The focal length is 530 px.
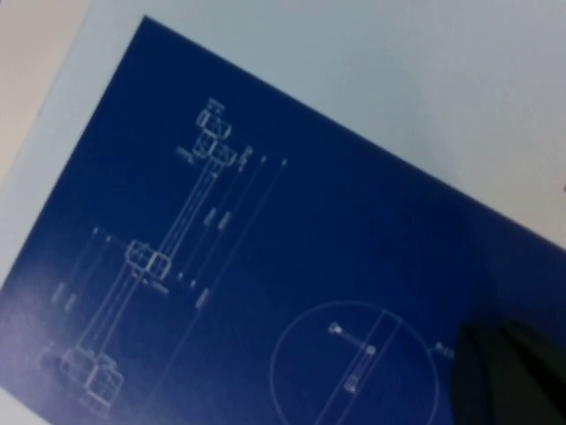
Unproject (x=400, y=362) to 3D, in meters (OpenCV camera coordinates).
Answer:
(0.027, 0.032, 0.123)

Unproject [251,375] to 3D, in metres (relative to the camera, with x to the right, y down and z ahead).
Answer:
(-0.007, 0.036, 0.129)

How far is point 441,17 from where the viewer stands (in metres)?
0.127

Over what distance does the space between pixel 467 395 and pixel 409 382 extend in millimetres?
18

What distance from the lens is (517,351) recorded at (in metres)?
0.102

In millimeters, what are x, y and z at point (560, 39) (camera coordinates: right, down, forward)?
(63, -42, 122)

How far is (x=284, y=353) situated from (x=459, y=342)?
0.130 feet

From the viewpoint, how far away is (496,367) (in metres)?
0.096

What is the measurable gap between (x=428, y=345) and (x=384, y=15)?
0.078m

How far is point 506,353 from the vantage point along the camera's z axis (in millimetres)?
101

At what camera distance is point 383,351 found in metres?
0.124

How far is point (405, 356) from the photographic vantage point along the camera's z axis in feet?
0.405

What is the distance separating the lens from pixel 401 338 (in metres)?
0.124

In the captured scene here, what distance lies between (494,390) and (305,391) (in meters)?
0.049

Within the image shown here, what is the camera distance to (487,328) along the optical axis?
0.115m

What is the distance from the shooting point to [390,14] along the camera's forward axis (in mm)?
129
